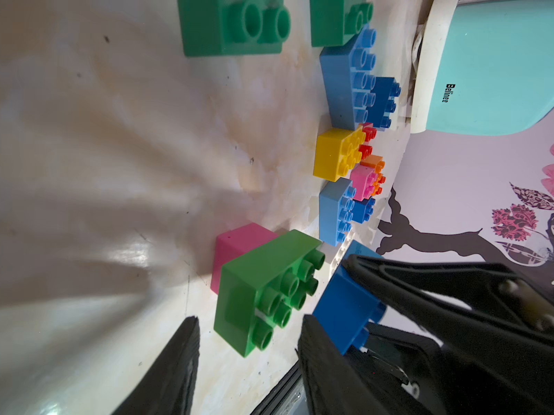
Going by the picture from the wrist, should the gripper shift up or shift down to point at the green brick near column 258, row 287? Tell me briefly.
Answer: Up, in the camera frame.
